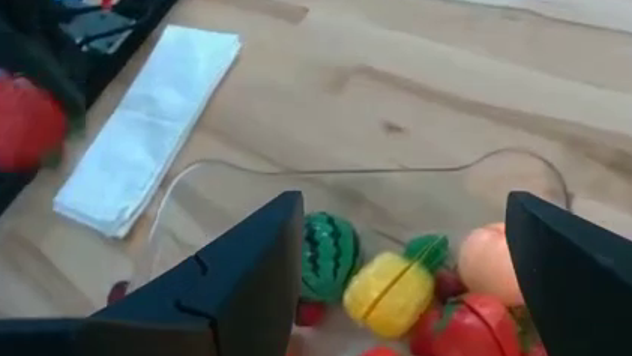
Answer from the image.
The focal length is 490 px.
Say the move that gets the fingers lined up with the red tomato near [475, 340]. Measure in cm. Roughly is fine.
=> Approximately 5 cm right and 14 cm down.
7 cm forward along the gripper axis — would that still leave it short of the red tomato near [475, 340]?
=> yes
